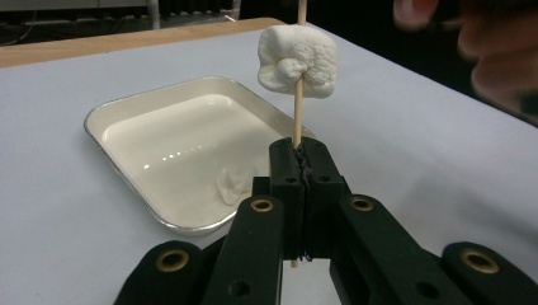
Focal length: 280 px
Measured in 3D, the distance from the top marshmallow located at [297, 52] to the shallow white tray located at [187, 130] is 17 centimetres.
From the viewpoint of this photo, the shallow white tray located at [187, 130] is 25 centimetres away.
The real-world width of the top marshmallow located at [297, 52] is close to 3 centimetres.
